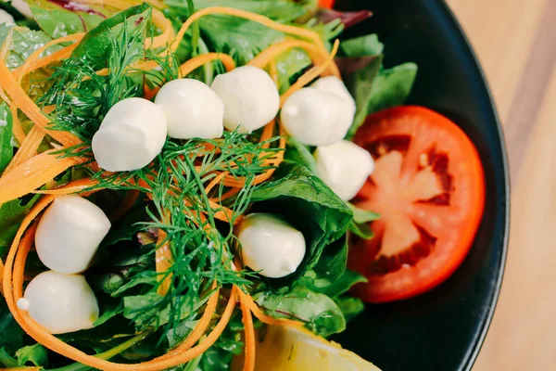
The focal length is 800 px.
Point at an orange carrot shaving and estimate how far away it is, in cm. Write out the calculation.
Pixel: (201, 322)
Endpoints: (180, 351), (219, 289)
Span in pixels = √((219 − 180)² + (351 − 289)²) = 73 px
True span ≈ 2.3 cm
Depth = focal length × true span ÷ span in pixels = 800 × 2.3 ÷ 73 = 25.2 cm
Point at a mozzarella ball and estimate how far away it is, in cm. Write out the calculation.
Pixel: (60, 302)
Endpoints: (25, 292), (97, 313)
Span in pixels = √((97 − 25)² + (313 − 292)²) = 75 px
True span ≈ 2.4 cm
Depth = focal length × true span ÷ span in pixels = 800 × 2.4 ÷ 75 = 25.6 cm
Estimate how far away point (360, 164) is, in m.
0.29
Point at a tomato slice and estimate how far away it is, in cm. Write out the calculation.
Pixel: (415, 203)
Endpoints: (402, 298), (428, 110)
Span in pixels = √((428 − 402)² + (298 − 110)²) = 190 px
True span ≈ 7.1 cm
Depth = focal length × true span ÷ span in pixels = 800 × 7.1 ÷ 190 = 29.9 cm
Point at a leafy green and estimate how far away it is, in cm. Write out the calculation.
Pixel: (305, 208)
Endpoints: (276, 172), (335, 239)
Span in pixels = √((335 − 276)² + (239 − 172)²) = 89 px
True span ≈ 3.0 cm
Depth = focal length × true span ÷ span in pixels = 800 × 3.0 ÷ 89 = 27.0 cm
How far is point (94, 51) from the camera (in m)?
0.26
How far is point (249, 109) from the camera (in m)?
0.27
